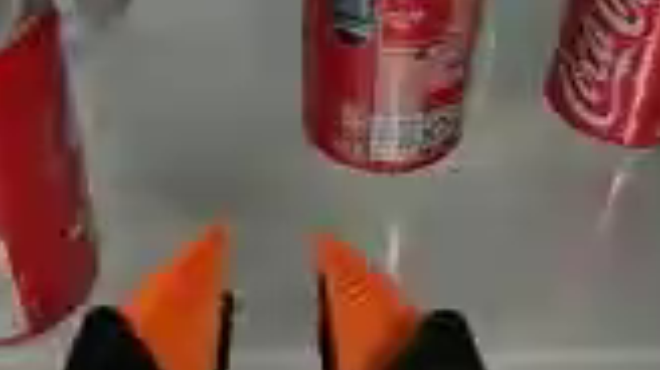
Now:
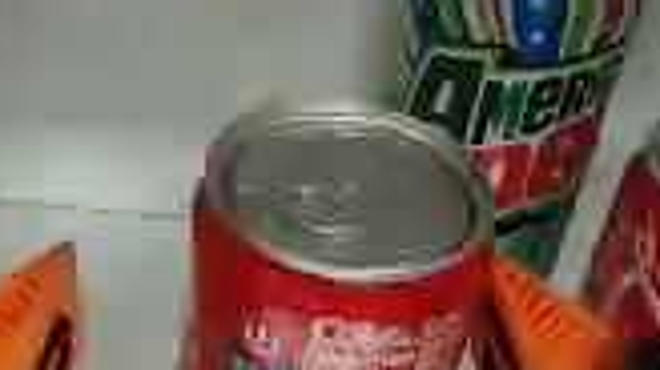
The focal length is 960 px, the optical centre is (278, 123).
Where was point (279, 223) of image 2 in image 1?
out of view
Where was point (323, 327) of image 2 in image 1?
out of view
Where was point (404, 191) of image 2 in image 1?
out of view
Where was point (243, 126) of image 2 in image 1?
out of view
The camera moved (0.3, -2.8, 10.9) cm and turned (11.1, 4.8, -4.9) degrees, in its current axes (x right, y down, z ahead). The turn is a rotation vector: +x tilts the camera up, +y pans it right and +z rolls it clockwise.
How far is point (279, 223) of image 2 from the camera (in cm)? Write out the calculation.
Match in image 1: out of view, so can't triangulate
Depth ≈ 16.8 cm
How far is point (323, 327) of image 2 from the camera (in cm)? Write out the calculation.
Match in image 1: out of view, so can't triangulate
Depth ≈ 16.3 cm
